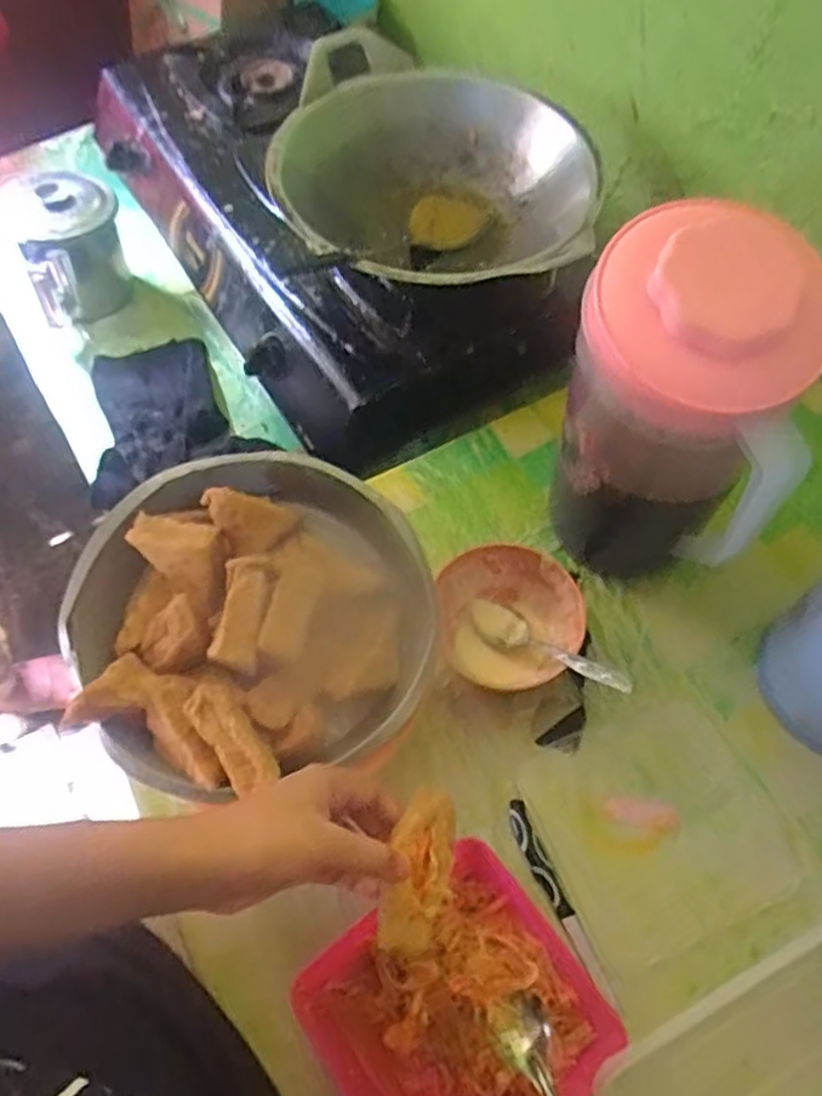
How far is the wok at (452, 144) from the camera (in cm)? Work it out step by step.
Edge pixels: (274, 131), (595, 250)
Real span across the line of sight ≈ 36.9 cm
Apparent span = √((595 − 274)² + (250 − 131)²) = 342 px
Focal length ≈ 740 px
Depth = focal length × real span / apparent span = 740 × 36.9 / 342 = 79.8 cm
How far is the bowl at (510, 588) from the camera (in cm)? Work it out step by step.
Edge pixels: (439, 618), (586, 618)
Real span across the line of sight ≈ 12.5 cm
Apparent span = 586 − 439 = 147 px
Depth = focal length × real span / apparent span = 740 × 12.5 / 147 = 62.9 cm
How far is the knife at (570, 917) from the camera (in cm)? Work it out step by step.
Edge pixels: (513, 798), (608, 1002)
Real span across the line of sight ≈ 16.6 cm
Apparent span = √((608 − 513)² + (1002 − 798)²) = 225 px
Depth = focal length × real span / apparent span = 740 × 16.6 / 225 = 54.6 cm
